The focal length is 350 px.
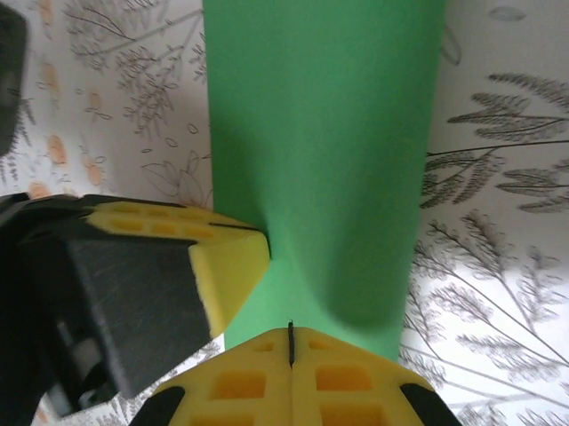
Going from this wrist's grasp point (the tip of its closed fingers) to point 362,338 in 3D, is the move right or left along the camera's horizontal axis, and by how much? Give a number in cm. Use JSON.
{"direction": "right", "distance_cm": 2.6}

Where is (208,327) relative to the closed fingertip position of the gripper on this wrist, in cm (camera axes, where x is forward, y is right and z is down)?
(2.2, -2.7, 0.2)

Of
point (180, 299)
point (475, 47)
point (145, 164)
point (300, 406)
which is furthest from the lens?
point (145, 164)

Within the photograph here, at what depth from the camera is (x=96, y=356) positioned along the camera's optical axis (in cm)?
11.3

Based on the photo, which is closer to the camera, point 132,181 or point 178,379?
point 178,379

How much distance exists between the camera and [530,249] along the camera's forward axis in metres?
0.094

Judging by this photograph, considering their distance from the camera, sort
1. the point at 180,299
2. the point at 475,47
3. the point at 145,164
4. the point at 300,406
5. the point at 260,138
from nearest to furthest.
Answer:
the point at 300,406, the point at 475,47, the point at 180,299, the point at 260,138, the point at 145,164

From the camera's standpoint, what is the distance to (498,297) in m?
0.102

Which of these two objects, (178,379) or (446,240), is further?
(446,240)

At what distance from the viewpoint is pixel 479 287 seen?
104 millimetres

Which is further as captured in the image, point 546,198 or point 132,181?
point 132,181

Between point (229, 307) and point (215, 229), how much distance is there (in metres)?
0.028

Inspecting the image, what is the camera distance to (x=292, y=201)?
128mm

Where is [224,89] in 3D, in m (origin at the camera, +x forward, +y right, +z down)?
(0.132, -0.024, -0.047)

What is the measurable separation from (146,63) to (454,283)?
0.150 m

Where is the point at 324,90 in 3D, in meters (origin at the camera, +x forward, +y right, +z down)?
(0.109, 0.012, -0.038)

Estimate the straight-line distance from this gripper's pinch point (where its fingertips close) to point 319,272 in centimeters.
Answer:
3.9

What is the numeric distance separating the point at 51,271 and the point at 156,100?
0.286 feet

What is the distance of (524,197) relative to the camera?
0.091 m

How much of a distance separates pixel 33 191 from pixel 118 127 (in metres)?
0.124

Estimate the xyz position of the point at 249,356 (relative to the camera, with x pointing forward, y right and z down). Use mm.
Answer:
(73, -8, 31)

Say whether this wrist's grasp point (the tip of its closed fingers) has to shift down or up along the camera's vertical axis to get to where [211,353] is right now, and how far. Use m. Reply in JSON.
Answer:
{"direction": "down", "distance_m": 0.040}

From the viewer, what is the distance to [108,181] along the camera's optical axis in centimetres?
19.1

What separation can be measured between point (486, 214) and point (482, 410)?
68 millimetres

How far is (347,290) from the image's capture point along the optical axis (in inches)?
4.88

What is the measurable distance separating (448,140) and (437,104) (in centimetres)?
1.1

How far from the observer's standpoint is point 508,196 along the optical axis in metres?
0.093
